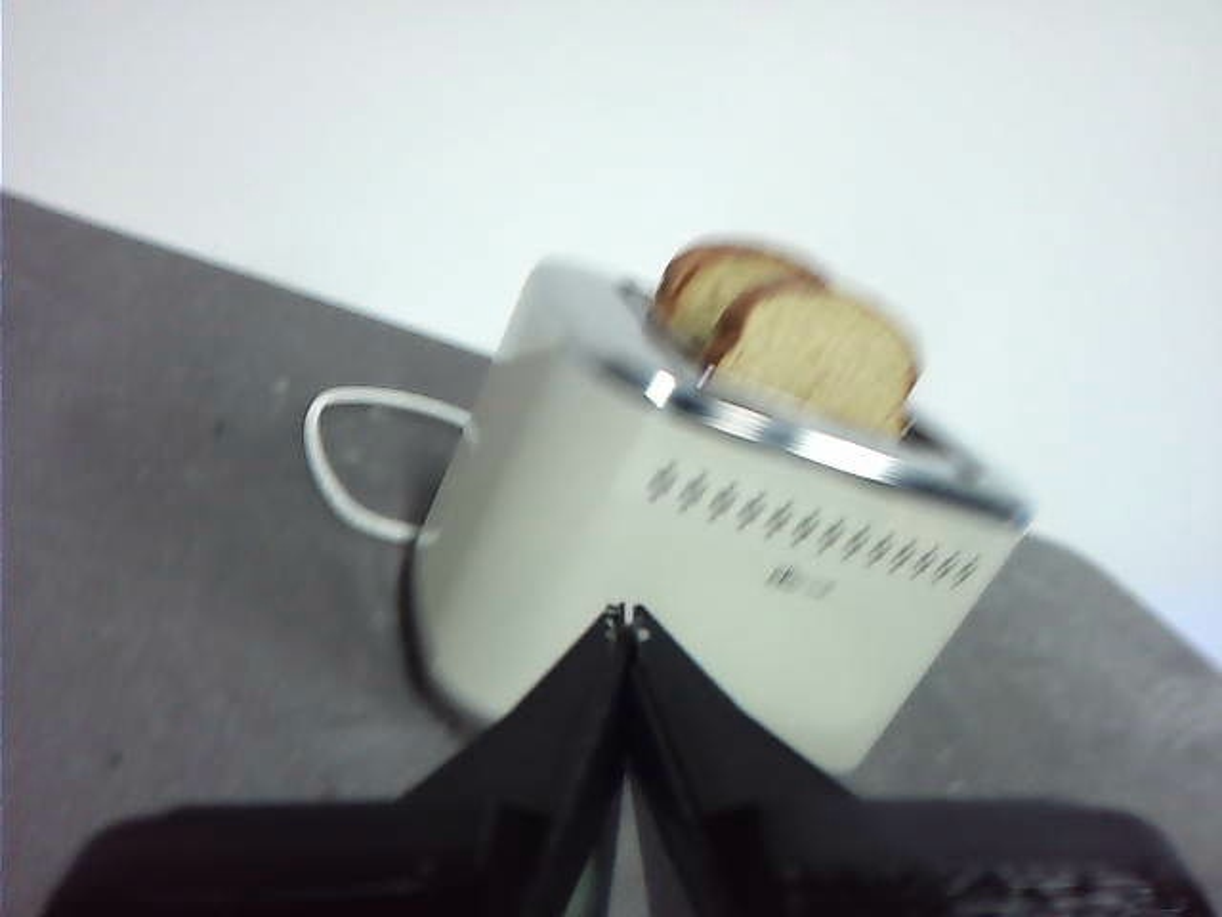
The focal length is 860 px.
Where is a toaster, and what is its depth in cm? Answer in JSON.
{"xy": [812, 554], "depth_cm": 35.5}
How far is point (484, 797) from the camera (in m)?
0.079
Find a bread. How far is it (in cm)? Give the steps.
Location: (799, 339)
Edges: (722, 313), (914, 382)
Size in the image = sqrt((914 - 722)^2 + (382 - 313)^2) = 204 px
Actual size: about 9.4 cm
Depth = focal length * actual size / size in the image = 860 * 9.4 / 204 = 39.6 cm
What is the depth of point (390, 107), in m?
0.699
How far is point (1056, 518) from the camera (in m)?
1.139
